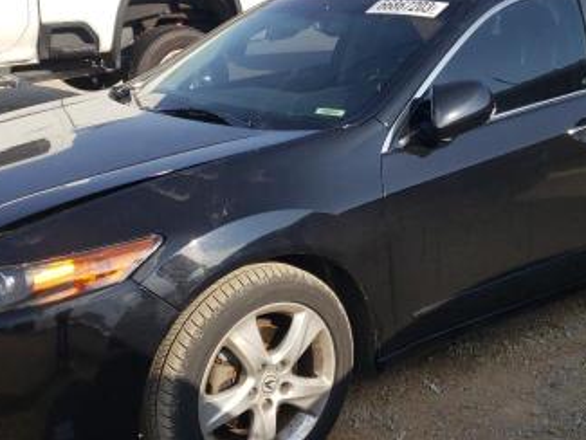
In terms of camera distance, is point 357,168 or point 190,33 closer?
point 357,168

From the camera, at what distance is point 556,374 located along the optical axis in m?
3.60

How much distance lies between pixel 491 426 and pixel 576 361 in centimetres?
67

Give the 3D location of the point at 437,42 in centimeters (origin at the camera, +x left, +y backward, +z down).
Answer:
(-53, -330, -65)

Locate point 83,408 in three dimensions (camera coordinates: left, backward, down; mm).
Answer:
(577, -2558, 521)

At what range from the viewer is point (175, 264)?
2.61m

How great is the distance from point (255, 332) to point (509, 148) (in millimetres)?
1228

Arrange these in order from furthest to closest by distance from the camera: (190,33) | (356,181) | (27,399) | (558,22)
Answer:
(190,33)
(558,22)
(356,181)
(27,399)

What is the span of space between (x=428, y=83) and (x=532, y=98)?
1.73 ft

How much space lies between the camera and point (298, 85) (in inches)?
136

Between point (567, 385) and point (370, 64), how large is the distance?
1456 mm

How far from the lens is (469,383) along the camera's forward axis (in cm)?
355

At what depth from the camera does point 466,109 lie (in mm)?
3056

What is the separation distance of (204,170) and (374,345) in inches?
34.0

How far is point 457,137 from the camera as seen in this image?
3.22 meters

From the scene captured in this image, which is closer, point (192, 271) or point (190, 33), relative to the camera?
point (192, 271)

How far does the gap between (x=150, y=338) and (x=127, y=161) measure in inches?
24.5

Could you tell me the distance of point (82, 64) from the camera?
299 inches

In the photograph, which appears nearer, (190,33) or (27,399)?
(27,399)

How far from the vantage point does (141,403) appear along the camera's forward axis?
2630 mm

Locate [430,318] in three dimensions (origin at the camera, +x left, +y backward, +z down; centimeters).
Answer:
(-49, -325, 35)

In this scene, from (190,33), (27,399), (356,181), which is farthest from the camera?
(190,33)

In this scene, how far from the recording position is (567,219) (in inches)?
142
